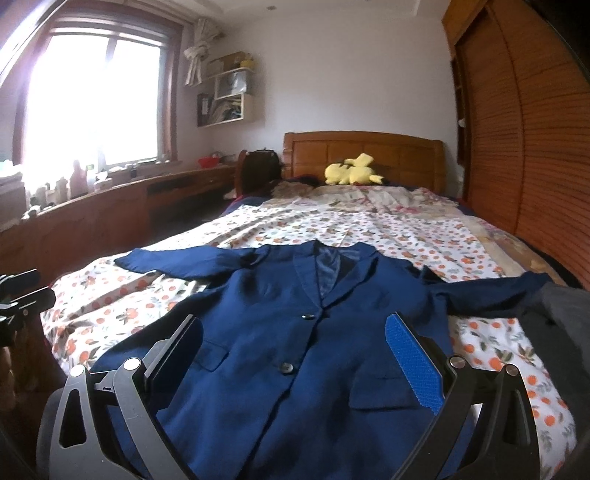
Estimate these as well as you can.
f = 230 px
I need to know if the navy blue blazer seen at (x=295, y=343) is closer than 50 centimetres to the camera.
Yes.

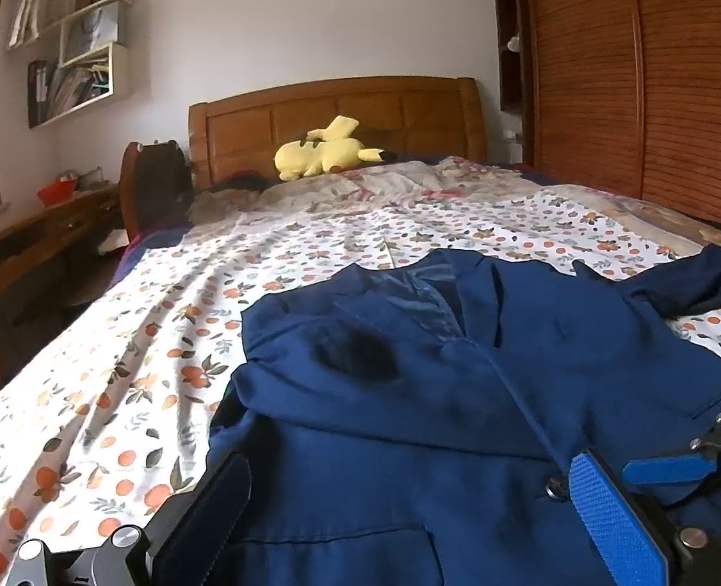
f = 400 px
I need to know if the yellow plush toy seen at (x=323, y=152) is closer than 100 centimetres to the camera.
No.

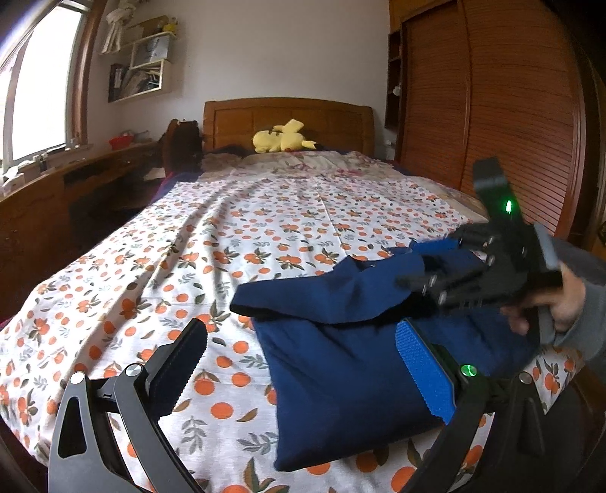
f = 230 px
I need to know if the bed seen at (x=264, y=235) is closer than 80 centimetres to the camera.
Yes.

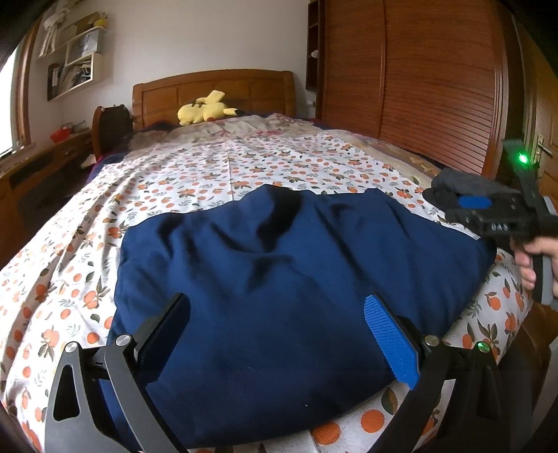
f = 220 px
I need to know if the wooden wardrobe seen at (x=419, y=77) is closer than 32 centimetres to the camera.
No.

